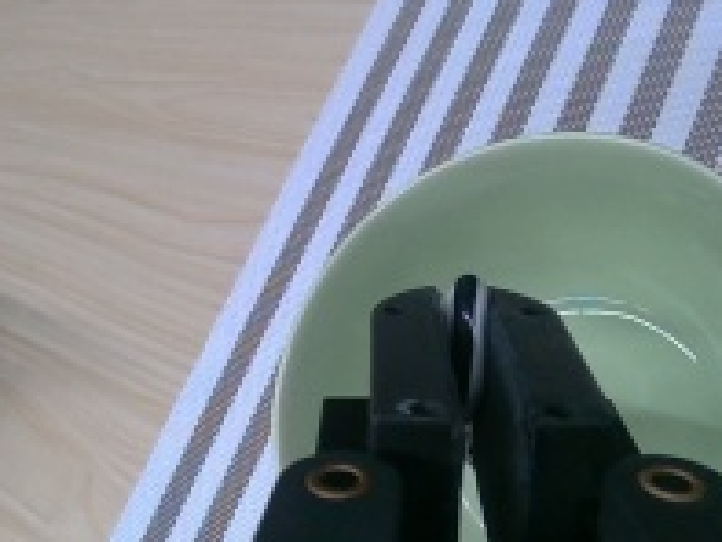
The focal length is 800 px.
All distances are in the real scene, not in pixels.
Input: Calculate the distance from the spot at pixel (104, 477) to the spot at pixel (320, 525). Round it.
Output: It's about 11 in.
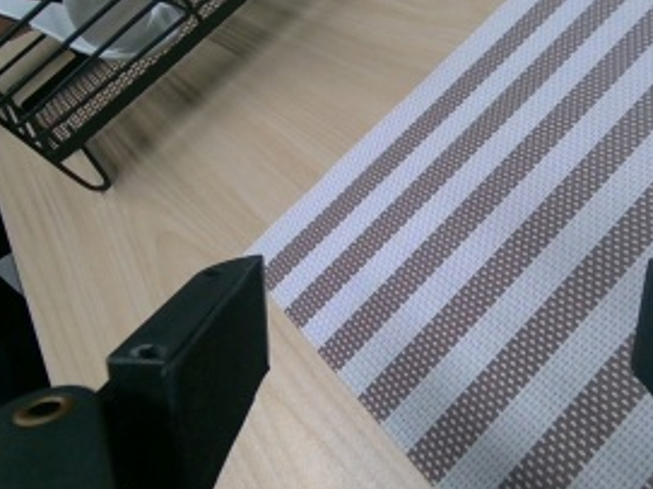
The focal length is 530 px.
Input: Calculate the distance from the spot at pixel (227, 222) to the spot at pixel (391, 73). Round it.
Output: It's about 4 in.
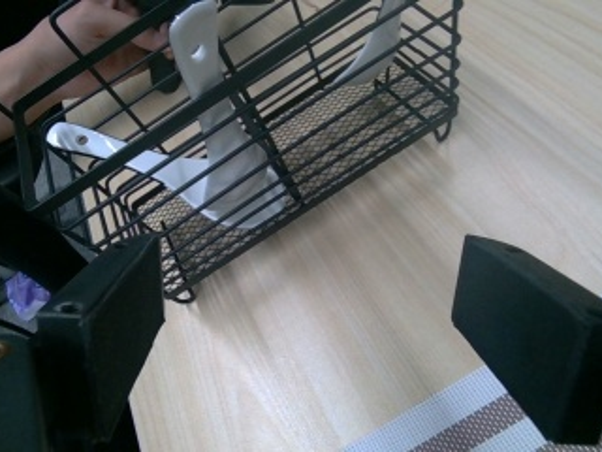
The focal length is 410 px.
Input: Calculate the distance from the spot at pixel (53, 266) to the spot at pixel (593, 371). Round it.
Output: It's about 21 in.
